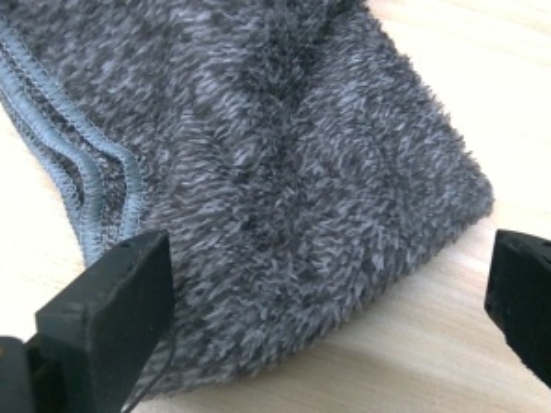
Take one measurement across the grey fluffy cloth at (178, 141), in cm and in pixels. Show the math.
Real size ≈ 12.5 cm
Endpoints: (66, 203), (381, 31)
Size in the image = √((381 - 66)² + (203 - 31)²) = 359 px
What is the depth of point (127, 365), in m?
0.071
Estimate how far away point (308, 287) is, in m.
0.118
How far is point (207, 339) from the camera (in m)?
0.092
